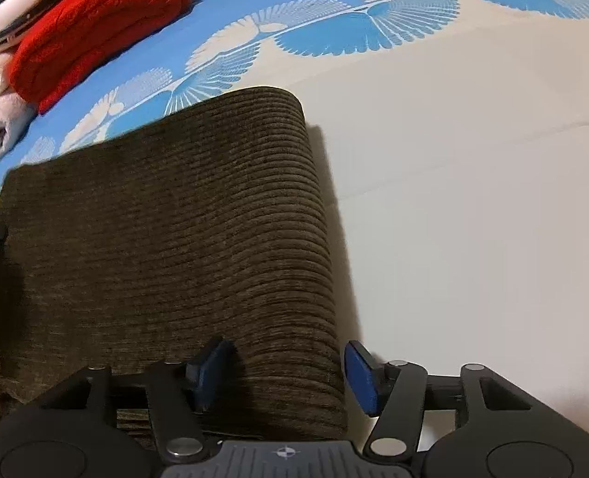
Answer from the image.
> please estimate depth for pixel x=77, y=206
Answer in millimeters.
About 217 mm
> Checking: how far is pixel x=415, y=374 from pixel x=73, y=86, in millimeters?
About 1093 mm
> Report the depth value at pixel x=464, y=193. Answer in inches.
About 8 in
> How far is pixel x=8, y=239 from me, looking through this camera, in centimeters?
About 22 cm
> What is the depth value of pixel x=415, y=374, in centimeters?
About 9 cm
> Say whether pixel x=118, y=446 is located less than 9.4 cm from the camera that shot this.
Yes
